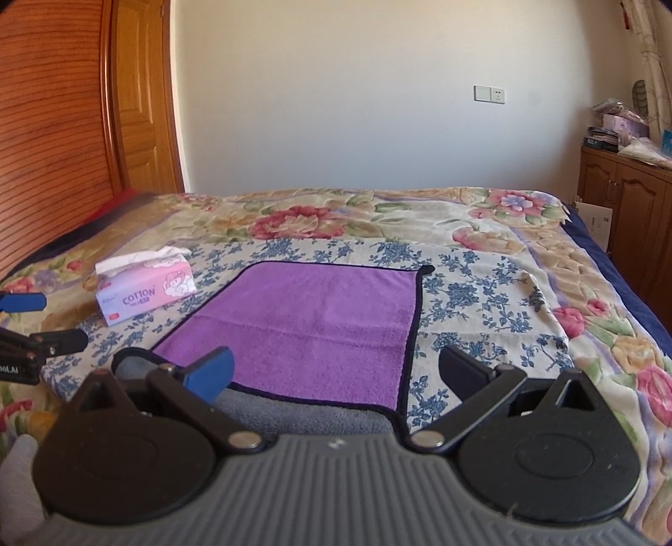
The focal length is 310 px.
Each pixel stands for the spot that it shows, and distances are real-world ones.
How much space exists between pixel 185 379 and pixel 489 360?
0.959 ft

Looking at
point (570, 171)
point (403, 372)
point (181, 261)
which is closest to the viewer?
point (403, 372)

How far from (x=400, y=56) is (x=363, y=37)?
22.5 centimetres

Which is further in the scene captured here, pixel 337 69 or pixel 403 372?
pixel 337 69

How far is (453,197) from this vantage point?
2.843 feet

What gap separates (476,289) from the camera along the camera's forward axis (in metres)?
0.42

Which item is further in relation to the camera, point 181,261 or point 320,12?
point 320,12

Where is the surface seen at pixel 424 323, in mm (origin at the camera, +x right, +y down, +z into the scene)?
(102, 57, 357)

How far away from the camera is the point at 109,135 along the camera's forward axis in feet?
2.62

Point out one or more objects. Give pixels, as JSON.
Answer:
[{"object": "wooden wardrobe", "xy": [50, 125]}]

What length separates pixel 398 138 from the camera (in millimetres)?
1528

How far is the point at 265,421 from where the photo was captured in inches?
8.48

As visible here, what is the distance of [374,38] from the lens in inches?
50.41

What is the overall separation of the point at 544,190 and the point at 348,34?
137.1 centimetres

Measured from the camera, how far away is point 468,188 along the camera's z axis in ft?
2.91

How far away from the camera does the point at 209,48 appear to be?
1446mm

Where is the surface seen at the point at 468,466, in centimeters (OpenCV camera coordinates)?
(2.4, 3.5, 4.5)

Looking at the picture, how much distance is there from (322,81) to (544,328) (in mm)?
1634
